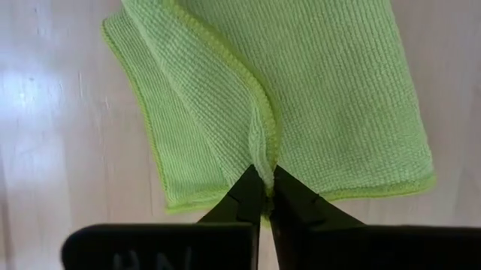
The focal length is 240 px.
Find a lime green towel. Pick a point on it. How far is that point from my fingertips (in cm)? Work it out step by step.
Where the fingertips would meet: pixel (265, 179), depth: about 11.0 cm
Lime green towel: pixel (271, 82), depth: about 12.7 cm
Ahead = object depth - fingertip depth = 12.7 - 11.0 = 1.7 cm
Right of the fingertips: about 0.5 cm
Down from the fingertips: about -4.8 cm
Distance = sqrt(ahead^2 + right^2 + down^2) = sqrt(1.7^2 + 0.5^2 + (-4.8)^2) = 5.1 cm
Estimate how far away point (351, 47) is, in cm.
11.3
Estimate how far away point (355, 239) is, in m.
0.037
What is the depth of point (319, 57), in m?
0.118
